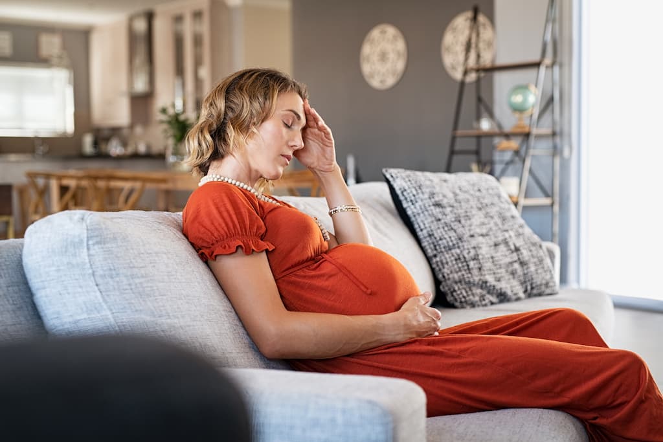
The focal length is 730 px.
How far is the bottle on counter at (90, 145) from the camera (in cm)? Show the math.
Opposite edges: (89, 131), (89, 156)
Physical span ≈ 35.5 cm
Span in pixels = 156 - 131 = 25 px
Depth = focal length * physical span / span in pixels = 730 * 35.5 / 25 = 1036.6 cm
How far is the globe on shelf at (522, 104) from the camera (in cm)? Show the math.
Opposite edges: (522, 84), (522, 131)
Physical span ≈ 33.1 cm
Span in pixels = 131 - 84 = 47 px
Depth = focal length * physical span / span in pixels = 730 * 33.1 / 47 = 514.1 cm
